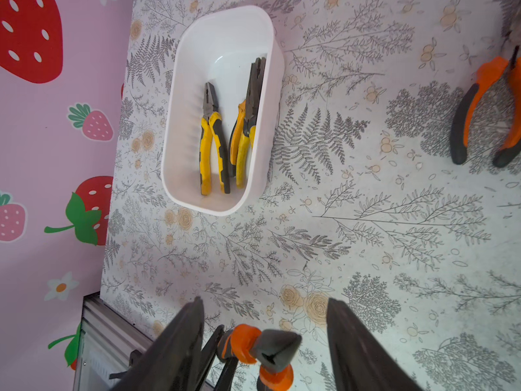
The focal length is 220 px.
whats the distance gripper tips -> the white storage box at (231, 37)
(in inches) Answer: Approximately 14.3 in.
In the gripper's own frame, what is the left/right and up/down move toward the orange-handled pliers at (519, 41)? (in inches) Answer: Right 8.8 in and up 4.4 in.
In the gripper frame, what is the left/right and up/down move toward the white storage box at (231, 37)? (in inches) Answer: Left 2.0 in and up 5.3 in.
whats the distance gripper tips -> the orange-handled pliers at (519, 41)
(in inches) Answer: Approximately 11.7 in.
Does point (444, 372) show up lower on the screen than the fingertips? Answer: Yes.
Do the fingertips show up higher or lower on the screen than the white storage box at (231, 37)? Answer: Lower.
